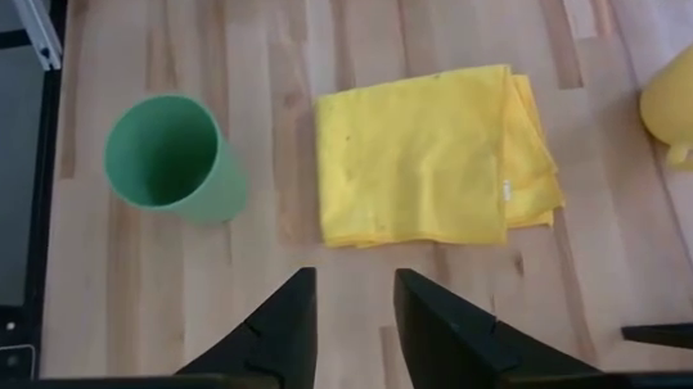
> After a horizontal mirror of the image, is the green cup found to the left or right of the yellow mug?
Right.
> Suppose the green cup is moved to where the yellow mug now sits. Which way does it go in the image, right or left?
Right.
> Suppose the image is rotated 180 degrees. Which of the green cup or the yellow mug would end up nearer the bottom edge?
The yellow mug.
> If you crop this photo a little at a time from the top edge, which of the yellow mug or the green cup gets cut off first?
The yellow mug.
